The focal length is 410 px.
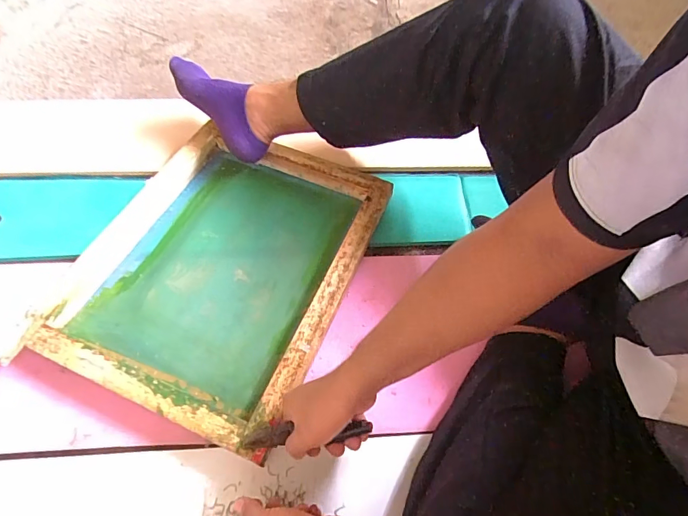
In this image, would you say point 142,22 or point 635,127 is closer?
point 635,127

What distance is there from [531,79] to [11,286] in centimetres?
75.9

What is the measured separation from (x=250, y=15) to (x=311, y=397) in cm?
92.5

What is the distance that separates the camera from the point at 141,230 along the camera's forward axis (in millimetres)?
675

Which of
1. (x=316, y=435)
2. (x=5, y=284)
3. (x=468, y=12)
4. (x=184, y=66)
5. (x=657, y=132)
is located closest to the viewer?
(x=657, y=132)

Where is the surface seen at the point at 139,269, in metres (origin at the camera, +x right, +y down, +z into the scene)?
(-0.310, 0.017, 0.629)

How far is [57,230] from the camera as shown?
660 millimetres

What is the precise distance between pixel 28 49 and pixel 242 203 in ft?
2.103

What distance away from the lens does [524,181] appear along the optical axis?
56.1cm

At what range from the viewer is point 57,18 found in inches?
37.07

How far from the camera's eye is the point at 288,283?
0.628m

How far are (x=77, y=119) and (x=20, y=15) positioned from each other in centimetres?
37.1

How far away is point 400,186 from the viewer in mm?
736

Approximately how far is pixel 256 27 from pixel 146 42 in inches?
9.66

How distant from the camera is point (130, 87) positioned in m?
0.857

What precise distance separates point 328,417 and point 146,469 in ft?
0.798

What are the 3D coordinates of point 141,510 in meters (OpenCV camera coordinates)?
(-0.233, 0.291, 0.476)

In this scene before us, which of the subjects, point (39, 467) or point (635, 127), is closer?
point (635, 127)

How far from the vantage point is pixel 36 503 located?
0.479m

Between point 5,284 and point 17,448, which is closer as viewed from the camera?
point 17,448

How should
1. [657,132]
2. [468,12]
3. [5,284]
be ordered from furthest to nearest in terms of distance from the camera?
[5,284], [468,12], [657,132]

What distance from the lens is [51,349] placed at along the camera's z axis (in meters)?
0.526

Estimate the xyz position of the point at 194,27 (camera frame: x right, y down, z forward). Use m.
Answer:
(-0.339, -0.523, 0.940)
